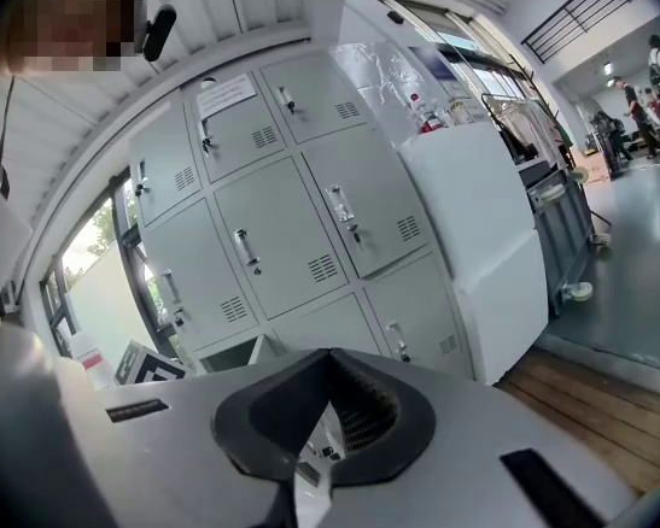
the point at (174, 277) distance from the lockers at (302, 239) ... 42.9 centimeters
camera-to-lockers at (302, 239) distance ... 50.8 centimeters
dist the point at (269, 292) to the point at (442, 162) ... 66.9 centimeters
